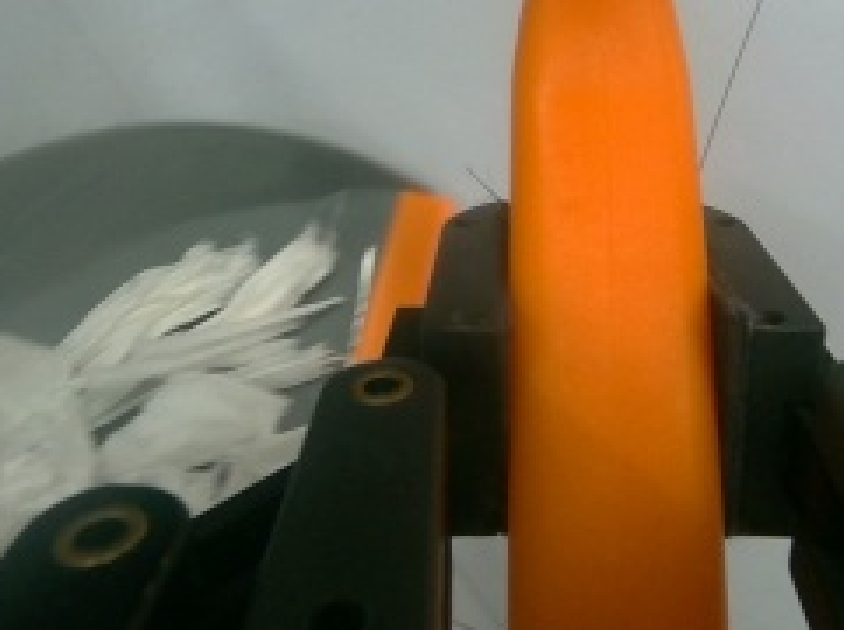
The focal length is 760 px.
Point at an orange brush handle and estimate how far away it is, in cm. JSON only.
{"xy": [618, 488], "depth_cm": 7.8}
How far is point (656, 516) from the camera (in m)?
0.08
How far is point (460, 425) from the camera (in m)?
0.08
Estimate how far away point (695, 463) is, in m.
0.08
